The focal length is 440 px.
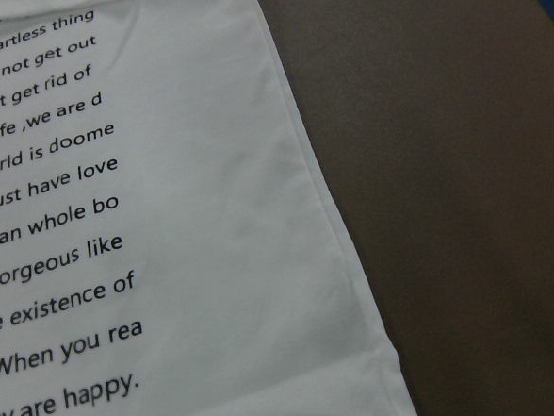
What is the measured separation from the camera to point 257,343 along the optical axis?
0.192 m

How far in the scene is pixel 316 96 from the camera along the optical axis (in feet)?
0.765

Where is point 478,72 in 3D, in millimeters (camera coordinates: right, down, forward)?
(104, -70, 224)

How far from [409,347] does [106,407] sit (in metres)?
0.135

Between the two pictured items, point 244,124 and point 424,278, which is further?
point 244,124

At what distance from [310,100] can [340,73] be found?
0.023 m

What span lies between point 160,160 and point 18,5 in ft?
0.520

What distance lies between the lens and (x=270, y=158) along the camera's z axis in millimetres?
222

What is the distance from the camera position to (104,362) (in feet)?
0.658

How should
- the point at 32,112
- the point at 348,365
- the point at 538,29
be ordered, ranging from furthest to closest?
the point at 32,112 > the point at 538,29 > the point at 348,365

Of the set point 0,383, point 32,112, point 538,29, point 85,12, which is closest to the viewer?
point 0,383

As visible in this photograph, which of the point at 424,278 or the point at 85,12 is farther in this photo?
the point at 85,12

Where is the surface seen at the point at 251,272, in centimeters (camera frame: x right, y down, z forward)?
(-1.2, 3.0, 20.4)

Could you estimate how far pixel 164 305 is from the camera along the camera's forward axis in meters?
0.206

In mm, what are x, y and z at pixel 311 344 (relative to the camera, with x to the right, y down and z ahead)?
(15, 59, 188)

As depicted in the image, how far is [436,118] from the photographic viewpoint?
0.717ft

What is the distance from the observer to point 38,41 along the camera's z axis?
277 millimetres

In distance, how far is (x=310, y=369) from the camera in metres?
0.184

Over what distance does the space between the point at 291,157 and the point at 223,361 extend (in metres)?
0.103

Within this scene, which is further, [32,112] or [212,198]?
[32,112]

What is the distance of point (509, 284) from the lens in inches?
7.35

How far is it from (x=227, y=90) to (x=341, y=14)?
0.079 metres

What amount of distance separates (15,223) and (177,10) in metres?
0.156
